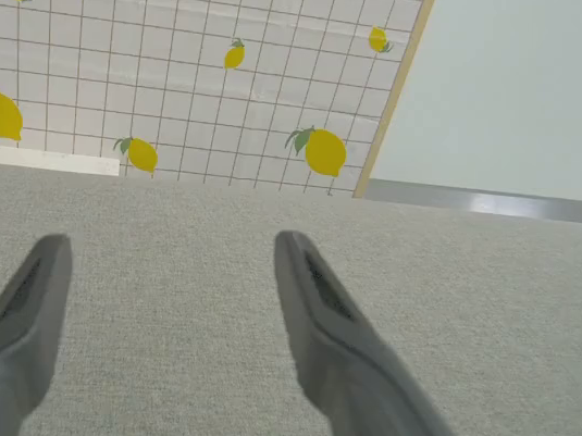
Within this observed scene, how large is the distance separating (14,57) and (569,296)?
799 mm

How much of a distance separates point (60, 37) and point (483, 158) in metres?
1.00

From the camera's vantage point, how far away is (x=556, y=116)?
53.84 inches

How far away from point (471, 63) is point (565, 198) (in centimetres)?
48.1

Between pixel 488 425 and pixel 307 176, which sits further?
pixel 307 176

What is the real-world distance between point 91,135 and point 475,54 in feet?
2.70

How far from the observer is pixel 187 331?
28.2cm

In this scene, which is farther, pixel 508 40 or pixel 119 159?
pixel 508 40

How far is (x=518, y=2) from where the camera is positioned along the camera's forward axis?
119.6 cm

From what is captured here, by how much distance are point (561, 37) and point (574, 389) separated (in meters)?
1.11

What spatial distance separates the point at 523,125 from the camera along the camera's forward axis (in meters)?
1.36

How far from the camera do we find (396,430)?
0.249 ft

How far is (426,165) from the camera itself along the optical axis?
1347 millimetres

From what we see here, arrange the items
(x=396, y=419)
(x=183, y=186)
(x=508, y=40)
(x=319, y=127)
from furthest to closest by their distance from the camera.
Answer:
(x=508, y=40) → (x=319, y=127) → (x=183, y=186) → (x=396, y=419)

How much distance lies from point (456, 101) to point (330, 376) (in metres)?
1.27

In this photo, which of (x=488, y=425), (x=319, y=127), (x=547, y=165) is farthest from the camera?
(x=547, y=165)

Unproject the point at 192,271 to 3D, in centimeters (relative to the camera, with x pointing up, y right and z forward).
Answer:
(-3.3, -6.2, 33.0)

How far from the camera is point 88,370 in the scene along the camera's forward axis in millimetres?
241

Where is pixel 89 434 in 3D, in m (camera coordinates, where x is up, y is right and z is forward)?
(-0.093, -0.085, 0.213)

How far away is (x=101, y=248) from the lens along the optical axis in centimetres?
32.6

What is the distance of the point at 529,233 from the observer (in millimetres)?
531

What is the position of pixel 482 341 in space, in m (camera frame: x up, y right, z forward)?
(-0.073, 0.109, 0.349)

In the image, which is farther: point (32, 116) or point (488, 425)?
point (32, 116)
